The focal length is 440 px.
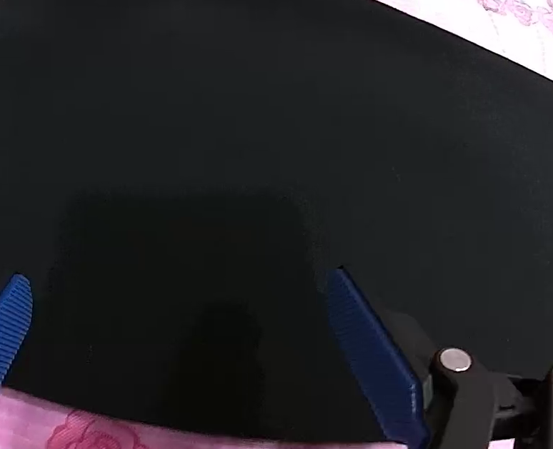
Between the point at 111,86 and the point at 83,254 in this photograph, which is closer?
the point at 83,254

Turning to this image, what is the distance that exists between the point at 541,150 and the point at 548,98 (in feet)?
0.142

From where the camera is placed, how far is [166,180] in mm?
162

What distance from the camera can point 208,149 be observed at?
0.553ft

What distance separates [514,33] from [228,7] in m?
0.212

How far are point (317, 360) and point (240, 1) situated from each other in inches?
6.44

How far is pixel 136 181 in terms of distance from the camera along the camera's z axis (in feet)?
0.524

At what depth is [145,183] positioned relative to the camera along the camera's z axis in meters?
0.160

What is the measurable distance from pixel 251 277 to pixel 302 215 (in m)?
0.030

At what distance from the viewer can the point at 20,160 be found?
0.155 m

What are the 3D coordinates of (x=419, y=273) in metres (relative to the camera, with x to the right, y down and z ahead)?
(0.055, 0.020, 0.162)

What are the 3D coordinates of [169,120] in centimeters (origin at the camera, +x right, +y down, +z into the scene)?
(-4.2, -4.1, 17.0)

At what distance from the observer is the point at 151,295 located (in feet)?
0.478

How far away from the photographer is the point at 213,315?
147 millimetres

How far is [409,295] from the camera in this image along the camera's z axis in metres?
0.159

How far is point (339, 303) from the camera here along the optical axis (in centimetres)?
11.8

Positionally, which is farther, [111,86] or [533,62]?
[533,62]

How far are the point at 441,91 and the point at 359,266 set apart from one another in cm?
9.6

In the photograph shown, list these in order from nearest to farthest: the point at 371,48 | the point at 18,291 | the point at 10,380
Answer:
the point at 18,291, the point at 10,380, the point at 371,48

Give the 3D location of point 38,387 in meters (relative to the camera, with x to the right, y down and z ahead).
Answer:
(-0.076, 0.059, 0.128)

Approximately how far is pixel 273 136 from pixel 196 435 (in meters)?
0.115

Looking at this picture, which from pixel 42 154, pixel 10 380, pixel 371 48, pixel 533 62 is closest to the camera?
pixel 10 380
